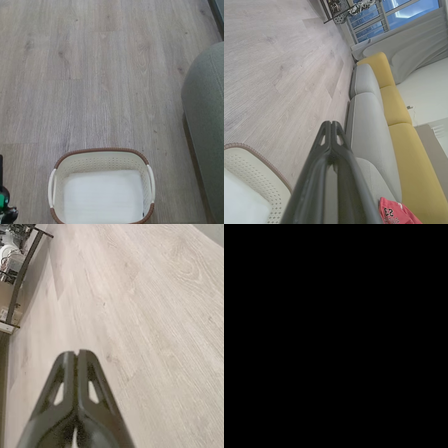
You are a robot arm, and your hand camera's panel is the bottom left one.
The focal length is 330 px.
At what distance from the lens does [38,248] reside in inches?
103.80

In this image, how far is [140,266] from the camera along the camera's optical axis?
1.101 m

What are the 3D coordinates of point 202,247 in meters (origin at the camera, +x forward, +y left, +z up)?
(0.847, -0.222, 0.218)

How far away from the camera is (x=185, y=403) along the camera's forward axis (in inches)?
29.83

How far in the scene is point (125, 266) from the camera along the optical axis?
1.189 m

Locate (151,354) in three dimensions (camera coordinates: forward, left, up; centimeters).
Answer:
(90.9, -10.0, -4.8)

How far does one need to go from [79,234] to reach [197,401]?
131.5 cm

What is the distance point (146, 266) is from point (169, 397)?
0.439 metres

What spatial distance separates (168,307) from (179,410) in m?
0.275

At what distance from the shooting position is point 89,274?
4.860ft

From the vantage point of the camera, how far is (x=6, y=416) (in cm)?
195.5

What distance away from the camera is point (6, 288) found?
2411mm

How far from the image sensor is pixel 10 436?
1.787m

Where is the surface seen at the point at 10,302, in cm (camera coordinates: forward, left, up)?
(234.1, 72.5, 23.6)

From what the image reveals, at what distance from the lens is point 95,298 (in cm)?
133.4
